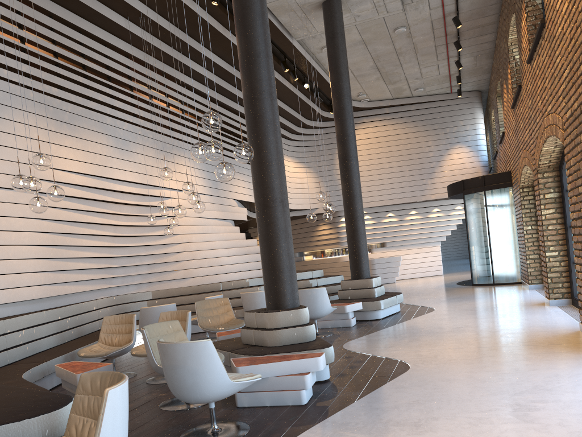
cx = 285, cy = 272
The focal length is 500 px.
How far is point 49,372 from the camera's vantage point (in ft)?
19.3

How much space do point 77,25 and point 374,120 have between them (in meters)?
11.3

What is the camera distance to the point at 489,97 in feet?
55.9

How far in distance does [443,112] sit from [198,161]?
48.3 feet

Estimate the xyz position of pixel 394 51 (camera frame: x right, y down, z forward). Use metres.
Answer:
(2.75, -5.58, 12.65)

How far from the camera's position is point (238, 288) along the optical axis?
35.1 feet

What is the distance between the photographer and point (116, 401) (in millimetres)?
2295

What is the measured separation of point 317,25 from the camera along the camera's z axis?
1047 cm

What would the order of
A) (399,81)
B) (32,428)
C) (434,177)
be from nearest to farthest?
(32,428) → (399,81) → (434,177)

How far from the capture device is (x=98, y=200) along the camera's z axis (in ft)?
26.6

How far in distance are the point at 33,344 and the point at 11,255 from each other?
3.81 feet

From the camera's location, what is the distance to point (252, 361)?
453 cm

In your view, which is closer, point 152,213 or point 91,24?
point 91,24

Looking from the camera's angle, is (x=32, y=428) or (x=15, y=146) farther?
(x=15, y=146)

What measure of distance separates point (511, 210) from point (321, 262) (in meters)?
8.10

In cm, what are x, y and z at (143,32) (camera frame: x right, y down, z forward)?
(-236, -400, 836)

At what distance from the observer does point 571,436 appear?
301 centimetres

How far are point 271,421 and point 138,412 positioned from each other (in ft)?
4.64

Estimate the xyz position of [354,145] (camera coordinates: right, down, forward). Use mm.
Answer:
(1328, -2412, 9541)

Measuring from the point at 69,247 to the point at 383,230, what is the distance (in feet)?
41.6

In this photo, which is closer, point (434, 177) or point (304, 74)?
point (304, 74)

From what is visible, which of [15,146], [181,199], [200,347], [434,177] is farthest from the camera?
[434,177]

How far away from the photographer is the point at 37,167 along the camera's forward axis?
4.72 m
